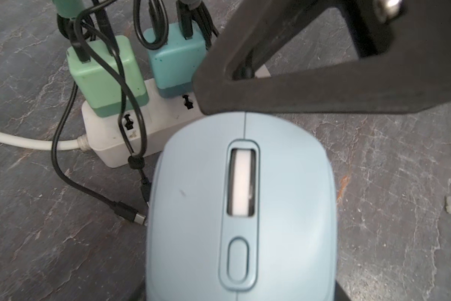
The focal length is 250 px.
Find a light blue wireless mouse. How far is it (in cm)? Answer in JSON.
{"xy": [242, 260], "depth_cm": 6.8}
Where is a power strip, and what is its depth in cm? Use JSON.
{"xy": [167, 112], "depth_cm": 20.3}
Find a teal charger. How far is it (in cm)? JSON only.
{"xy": [174, 60], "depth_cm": 17.5}
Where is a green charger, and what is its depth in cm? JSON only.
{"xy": [99, 87], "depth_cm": 16.9}
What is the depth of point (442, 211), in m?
0.218
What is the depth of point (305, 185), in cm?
7.8
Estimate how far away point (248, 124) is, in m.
0.084
